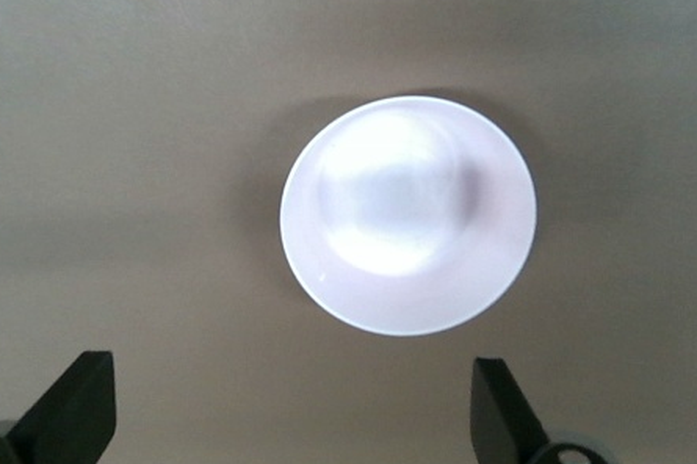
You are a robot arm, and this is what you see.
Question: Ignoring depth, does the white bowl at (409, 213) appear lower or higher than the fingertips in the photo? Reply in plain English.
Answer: The white bowl at (409, 213) is higher in the photo.

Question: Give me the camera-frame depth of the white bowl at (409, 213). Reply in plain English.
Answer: The camera is separated from the white bowl by 318 mm.

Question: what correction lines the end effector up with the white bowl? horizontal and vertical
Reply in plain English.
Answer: Relative to where the gripper currently aims, the white bowl lies 50 mm right and 22 mm up.

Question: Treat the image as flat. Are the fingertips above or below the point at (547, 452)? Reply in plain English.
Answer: The fingertips appear above the point at (547, 452) in the image.

